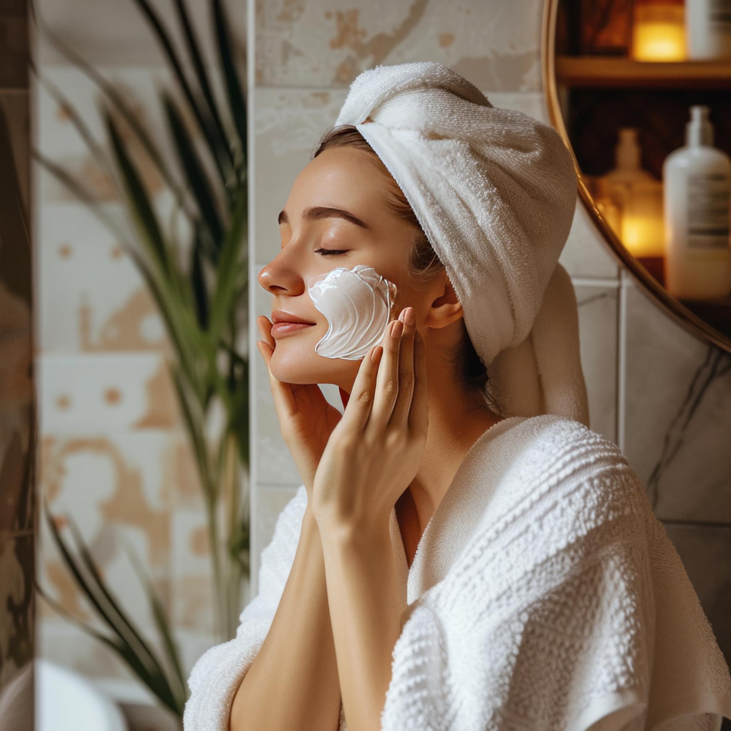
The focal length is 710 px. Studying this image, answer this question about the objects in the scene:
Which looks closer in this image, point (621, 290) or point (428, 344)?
point (428, 344)

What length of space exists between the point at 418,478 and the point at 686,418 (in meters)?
0.40

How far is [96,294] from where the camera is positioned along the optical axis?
1391 mm

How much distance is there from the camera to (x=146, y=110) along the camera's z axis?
4.35 feet

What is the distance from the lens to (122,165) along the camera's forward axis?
1227 millimetres

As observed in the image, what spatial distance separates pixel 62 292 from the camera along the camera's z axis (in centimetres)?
139

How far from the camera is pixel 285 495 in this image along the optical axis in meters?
1.06

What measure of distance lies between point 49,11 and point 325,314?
1046 mm

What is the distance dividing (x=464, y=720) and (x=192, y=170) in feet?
3.37

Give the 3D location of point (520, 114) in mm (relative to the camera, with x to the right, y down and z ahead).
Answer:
(164, -265, 745)

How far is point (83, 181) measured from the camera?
1.37 meters

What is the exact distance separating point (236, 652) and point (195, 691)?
0.06 metres

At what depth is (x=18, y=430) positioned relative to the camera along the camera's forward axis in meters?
0.21

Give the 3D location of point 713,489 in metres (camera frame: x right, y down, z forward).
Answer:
(0.47, 0.17, 0.96)

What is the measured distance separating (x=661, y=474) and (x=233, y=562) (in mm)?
772

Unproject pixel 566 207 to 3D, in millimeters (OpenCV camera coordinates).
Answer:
(211, -166, 741)

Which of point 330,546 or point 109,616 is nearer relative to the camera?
point 330,546

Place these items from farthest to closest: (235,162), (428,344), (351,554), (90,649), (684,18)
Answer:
1. (90,649)
2. (235,162)
3. (684,18)
4. (428,344)
5. (351,554)

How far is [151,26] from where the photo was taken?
4.16 ft

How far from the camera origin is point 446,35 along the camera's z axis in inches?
37.8

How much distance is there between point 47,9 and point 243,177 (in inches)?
20.8

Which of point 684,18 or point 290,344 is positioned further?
point 684,18

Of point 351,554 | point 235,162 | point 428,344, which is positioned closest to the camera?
point 351,554
